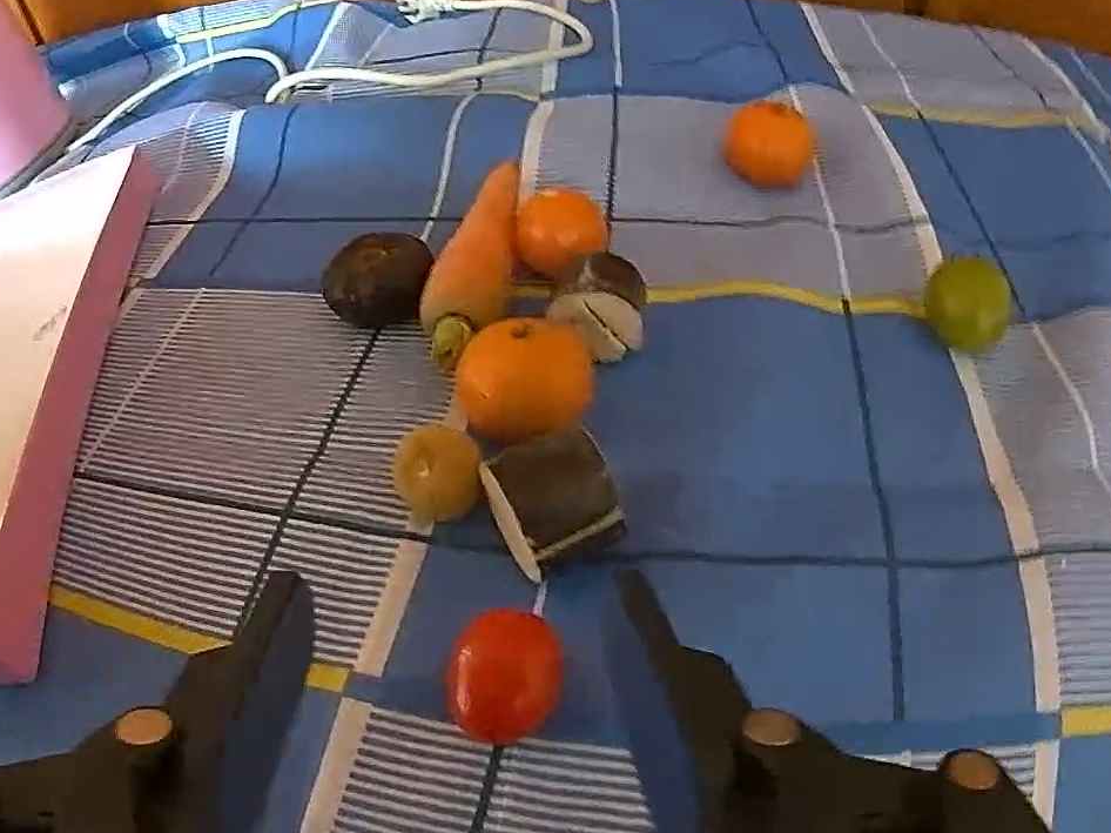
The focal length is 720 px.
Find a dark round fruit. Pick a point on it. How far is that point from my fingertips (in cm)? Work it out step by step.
Where the fingertips would meet: at (458, 591), depth ≈ 12.9 cm
Dark round fruit: at (375, 276), depth ≈ 25.8 cm
Ahead = object depth − fingertip depth = 25.8 − 12.9 = 12.9 cm
Right of the fingertips ≈ -2.9 cm
Down from the fingertips ≈ -7.8 cm
Straight-line distance = √(ahead² + right² + down²) = √(12.9² + (-2.9)² + (-7.8)²) = 15.4 cm
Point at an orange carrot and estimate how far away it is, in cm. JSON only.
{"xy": [466, 291], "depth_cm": 23.7}
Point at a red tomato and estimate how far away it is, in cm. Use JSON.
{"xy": [505, 663], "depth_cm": 15.0}
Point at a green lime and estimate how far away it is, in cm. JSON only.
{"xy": [969, 297], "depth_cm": 19.2}
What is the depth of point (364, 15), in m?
0.481
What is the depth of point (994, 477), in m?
0.167
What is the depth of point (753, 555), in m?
0.175
